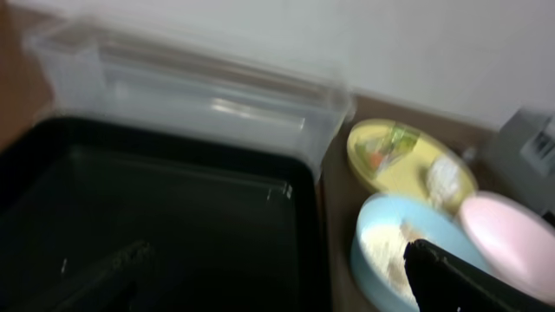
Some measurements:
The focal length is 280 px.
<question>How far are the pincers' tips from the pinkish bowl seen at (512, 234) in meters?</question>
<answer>0.351</answer>
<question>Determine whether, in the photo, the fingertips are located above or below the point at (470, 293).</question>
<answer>above</answer>
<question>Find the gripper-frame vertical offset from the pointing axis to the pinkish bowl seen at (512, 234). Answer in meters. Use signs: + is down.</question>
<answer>0.147</answer>
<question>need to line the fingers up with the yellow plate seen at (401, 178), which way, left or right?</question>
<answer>right</answer>
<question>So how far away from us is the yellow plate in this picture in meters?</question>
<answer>0.389</answer>
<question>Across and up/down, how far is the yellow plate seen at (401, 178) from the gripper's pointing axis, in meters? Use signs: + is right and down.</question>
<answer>[0.169, 0.127]</answer>
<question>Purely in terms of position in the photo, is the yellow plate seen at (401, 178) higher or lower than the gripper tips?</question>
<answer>higher</answer>
